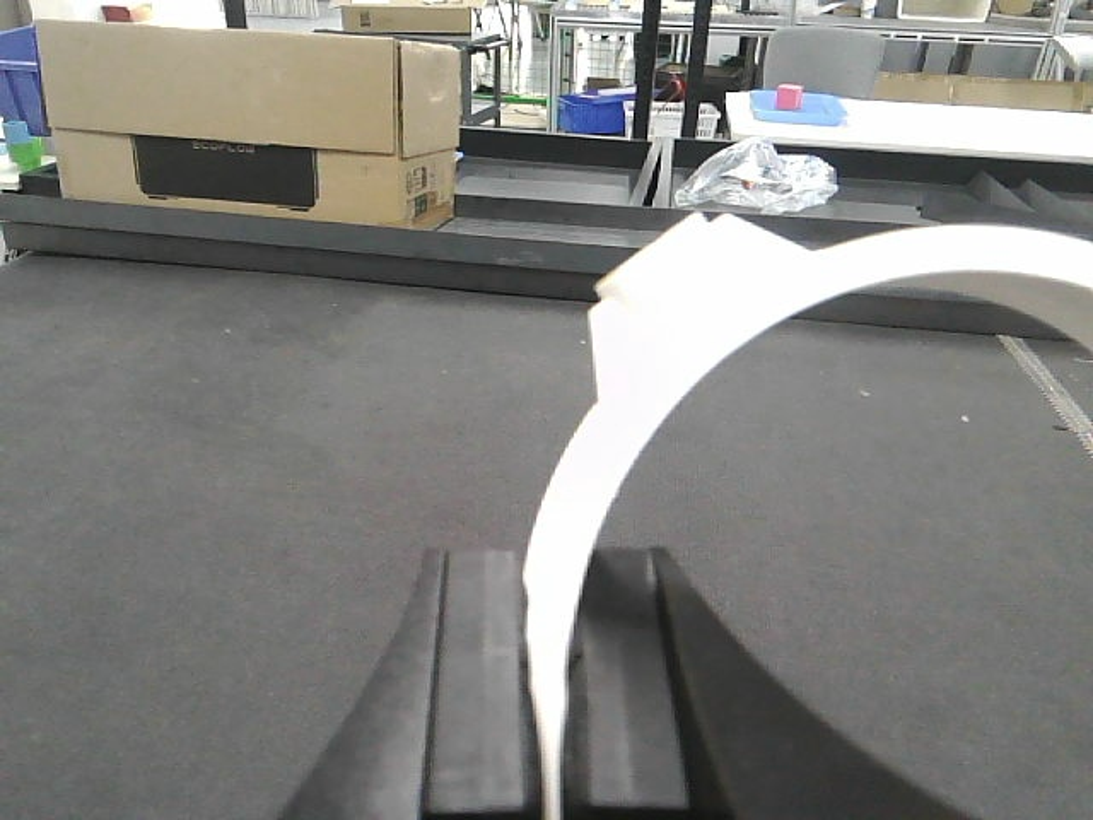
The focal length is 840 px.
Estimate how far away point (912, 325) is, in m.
1.03
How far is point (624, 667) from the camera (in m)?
0.09
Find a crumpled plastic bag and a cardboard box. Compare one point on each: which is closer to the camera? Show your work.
Crumpled plastic bag: pixel (760, 171), depth ≈ 169.4 cm
Cardboard box: pixel (241, 111), depth ≈ 102.7 cm
Depths: 102.7 < 169.4
Closer: cardboard box
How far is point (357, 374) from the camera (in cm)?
90.9
